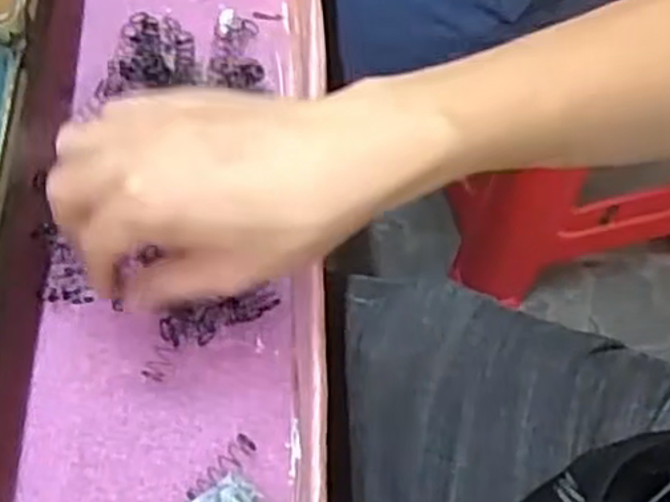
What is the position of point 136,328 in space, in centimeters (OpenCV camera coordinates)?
(-10.2, 4.0, 46.3)

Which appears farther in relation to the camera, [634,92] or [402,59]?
[402,59]

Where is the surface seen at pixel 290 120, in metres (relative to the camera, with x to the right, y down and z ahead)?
(-0.018, -0.054, 0.370)

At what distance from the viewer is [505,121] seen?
379 mm

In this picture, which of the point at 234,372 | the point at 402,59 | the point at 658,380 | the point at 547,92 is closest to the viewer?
the point at 547,92

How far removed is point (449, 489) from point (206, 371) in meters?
0.15

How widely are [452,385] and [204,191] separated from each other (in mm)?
245

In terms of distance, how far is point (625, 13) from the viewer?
40.5 cm

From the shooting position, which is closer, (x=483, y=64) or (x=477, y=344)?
(x=483, y=64)

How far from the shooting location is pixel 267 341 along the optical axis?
47.9cm

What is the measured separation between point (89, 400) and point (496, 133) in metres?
0.24

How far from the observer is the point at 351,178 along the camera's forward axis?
0.37 meters

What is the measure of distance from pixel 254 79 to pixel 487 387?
0.23m

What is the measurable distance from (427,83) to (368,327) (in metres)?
0.23

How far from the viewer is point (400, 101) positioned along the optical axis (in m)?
0.38

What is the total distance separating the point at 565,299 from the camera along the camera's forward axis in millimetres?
1260

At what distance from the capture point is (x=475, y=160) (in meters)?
0.38

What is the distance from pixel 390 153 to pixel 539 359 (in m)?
0.22

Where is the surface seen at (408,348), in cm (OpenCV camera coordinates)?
(4.6, 6.1, 56.5)

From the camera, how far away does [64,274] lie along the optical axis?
0.47 metres

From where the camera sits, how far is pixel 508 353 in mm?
543

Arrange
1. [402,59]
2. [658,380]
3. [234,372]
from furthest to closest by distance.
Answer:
[402,59], [658,380], [234,372]

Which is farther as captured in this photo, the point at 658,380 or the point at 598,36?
the point at 658,380
